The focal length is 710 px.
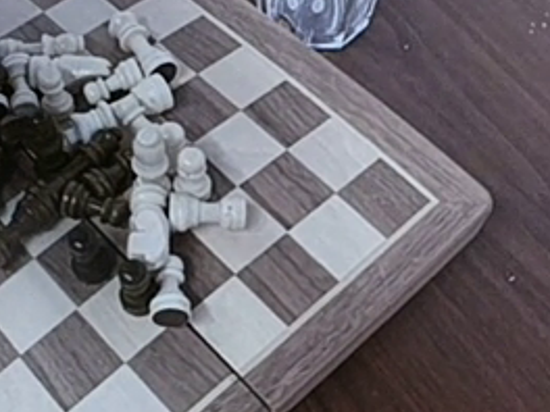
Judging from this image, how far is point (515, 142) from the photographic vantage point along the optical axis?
36.6 cm

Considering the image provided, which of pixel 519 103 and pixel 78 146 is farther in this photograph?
pixel 519 103

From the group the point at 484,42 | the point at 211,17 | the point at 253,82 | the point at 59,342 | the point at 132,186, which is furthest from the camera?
the point at 484,42

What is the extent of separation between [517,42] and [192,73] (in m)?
0.20

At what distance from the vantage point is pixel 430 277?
0.30m

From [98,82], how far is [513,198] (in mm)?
210

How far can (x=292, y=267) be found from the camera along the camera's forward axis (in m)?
0.29

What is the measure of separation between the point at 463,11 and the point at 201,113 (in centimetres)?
19.1

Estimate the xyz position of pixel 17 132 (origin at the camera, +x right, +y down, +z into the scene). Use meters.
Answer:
(-0.110, -0.034, 0.292)

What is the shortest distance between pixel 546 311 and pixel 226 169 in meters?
0.16

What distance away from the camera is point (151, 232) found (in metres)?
0.27

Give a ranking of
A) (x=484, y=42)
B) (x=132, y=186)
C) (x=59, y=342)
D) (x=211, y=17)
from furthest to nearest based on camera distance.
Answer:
1. (x=484, y=42)
2. (x=211, y=17)
3. (x=132, y=186)
4. (x=59, y=342)

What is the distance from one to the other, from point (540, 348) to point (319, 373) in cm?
11.2

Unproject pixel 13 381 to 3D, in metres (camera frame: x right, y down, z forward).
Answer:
(-0.101, 0.066, 0.254)

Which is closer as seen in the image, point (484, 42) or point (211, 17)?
point (211, 17)

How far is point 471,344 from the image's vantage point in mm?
304

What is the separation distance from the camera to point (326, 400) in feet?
0.94

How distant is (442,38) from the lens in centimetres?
40.2

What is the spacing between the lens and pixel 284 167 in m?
0.31

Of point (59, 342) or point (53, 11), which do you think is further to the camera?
point (53, 11)

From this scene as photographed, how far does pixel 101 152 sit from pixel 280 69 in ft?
0.33

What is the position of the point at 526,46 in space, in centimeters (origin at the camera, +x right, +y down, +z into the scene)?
(15.1, -9.9, 40.6)

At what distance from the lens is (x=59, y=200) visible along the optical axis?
0.926 feet
